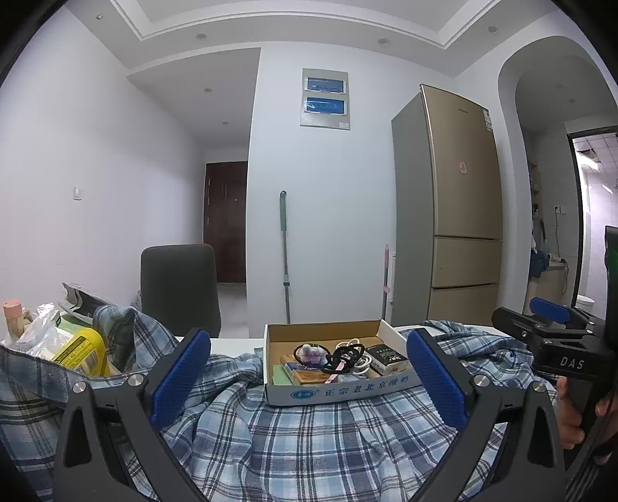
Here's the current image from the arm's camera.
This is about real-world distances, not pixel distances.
Tell me how far it is between point <301, 436> and point <209, 162>.
440 cm.
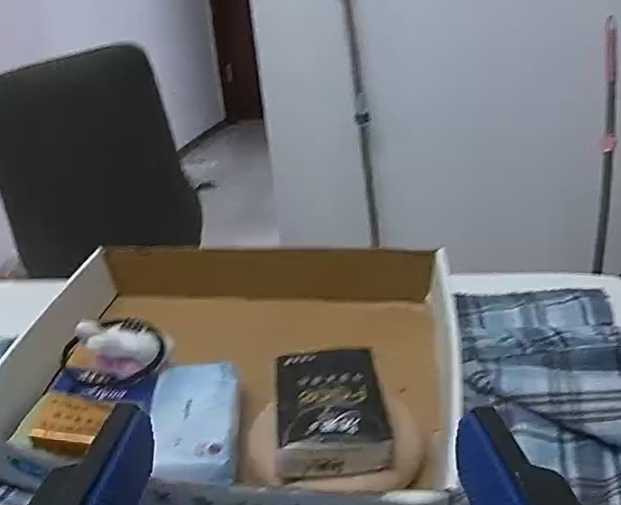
Tell me how far it is between point <586, 60> and point <322, 275>.
108 cm.
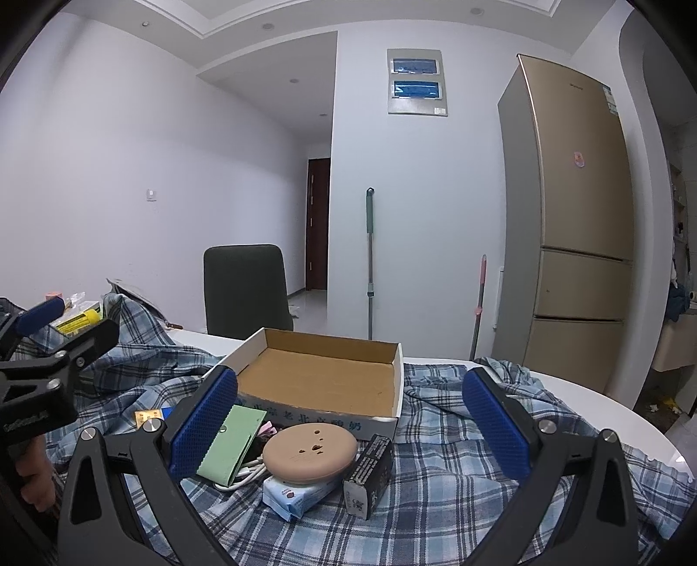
Tell me how far it is between point <292, 88> and point <503, 308>.
265 cm.
